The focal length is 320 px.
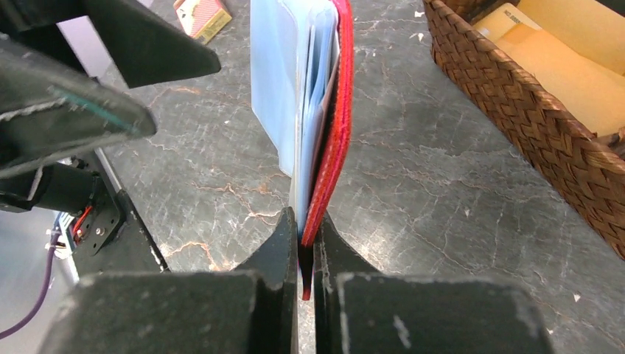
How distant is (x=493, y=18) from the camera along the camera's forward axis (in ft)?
0.772

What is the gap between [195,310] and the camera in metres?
0.032

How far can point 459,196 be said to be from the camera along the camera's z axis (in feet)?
0.729

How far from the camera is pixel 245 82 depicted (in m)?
0.373

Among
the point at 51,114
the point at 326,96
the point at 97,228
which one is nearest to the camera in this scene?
the point at 326,96

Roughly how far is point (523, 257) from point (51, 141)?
26.1 centimetres

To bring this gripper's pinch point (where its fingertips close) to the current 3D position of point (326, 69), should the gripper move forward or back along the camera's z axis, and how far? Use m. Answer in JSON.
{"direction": "back", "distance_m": 0.059}

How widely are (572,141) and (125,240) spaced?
17.23 inches

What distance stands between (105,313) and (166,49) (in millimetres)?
224

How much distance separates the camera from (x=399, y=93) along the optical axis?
27.0 cm

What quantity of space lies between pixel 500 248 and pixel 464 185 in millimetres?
47

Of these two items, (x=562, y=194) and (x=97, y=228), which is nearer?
(x=562, y=194)

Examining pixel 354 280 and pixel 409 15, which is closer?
pixel 354 280

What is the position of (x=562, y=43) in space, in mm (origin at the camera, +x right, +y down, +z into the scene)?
(165, -89, 207)

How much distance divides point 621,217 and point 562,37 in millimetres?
128

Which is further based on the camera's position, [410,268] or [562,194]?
[410,268]

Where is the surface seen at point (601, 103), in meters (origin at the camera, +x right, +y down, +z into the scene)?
(0.173, -0.044, 0.188)

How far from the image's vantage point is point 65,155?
0.482ft

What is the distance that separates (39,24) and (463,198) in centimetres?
28.4

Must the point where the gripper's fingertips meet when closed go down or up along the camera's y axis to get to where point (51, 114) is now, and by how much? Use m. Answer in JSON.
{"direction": "up", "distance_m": 0.044}

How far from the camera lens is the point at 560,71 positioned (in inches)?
7.99

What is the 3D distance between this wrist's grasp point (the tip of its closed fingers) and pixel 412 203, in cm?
11.7

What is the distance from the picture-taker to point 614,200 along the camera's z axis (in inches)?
5.52

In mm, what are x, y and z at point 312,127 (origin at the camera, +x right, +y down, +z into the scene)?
(1, -14, 90)

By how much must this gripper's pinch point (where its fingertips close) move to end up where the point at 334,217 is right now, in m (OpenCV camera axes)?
(0.021, 0.016, 0.115)

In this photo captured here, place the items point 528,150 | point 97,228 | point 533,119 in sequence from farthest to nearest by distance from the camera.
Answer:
point 97,228 > point 528,150 > point 533,119

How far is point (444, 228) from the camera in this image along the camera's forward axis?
8.67 inches
